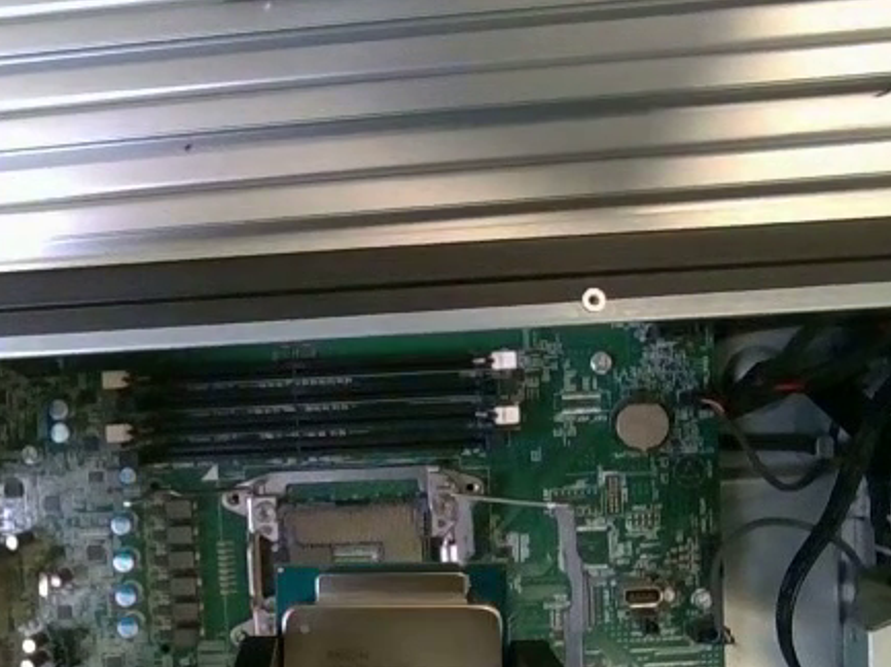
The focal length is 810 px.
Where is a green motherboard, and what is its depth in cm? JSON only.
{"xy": [571, 445], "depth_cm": 32.0}
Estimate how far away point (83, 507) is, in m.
0.333
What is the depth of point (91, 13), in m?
0.351
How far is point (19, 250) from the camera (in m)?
0.358
